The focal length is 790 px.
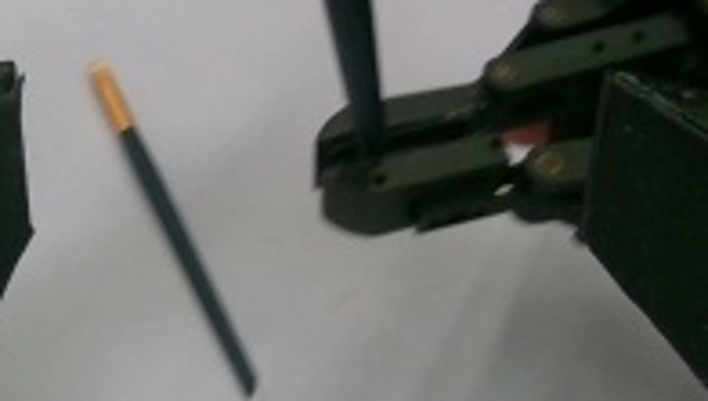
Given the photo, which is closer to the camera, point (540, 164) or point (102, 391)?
point (540, 164)

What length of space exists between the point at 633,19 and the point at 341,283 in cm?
13.5

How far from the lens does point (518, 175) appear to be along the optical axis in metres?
0.176

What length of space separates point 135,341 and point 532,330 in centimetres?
14.2

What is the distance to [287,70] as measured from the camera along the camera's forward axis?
34.9cm

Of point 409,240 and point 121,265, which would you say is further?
point 409,240

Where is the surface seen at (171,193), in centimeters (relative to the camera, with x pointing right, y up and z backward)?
(-6.8, 0.3, -28.4)

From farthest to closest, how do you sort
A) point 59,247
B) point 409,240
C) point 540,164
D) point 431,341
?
point 409,240 → point 431,341 → point 59,247 → point 540,164

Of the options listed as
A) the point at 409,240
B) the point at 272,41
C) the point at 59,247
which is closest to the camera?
the point at 59,247

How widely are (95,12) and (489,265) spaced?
0.198 m

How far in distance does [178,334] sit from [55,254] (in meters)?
0.049

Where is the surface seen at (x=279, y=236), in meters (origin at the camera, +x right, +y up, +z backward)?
(-0.028, -0.013, -0.288)

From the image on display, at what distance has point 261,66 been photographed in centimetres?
34.6

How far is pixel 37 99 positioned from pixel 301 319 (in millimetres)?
133

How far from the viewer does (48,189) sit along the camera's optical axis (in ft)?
0.875

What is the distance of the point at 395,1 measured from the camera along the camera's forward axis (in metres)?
0.410

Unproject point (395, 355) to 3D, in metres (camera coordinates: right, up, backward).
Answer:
(0.012, -0.051, -0.273)

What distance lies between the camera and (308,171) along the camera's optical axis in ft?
1.031

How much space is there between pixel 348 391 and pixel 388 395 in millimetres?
13

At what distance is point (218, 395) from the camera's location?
0.242 meters

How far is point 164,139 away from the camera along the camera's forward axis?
0.982 feet

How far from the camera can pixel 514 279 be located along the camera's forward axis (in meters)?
0.313

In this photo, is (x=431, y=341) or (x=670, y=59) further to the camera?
(x=431, y=341)
